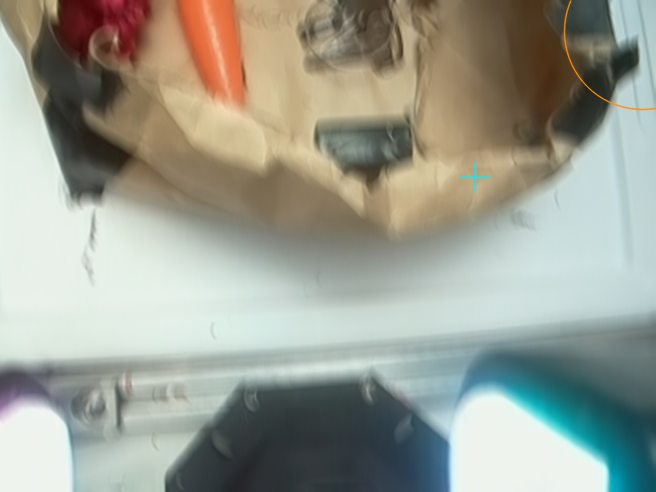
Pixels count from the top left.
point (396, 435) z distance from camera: 265 millimetres
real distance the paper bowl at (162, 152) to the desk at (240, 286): 113 millimetres
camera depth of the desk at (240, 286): 289 millimetres
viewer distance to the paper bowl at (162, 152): 193 millimetres
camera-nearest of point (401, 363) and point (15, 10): point (15, 10)
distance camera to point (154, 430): 281 millimetres
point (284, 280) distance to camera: 292 millimetres
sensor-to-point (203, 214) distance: 287 millimetres
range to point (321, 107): 296 millimetres
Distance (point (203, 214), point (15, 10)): 142 millimetres
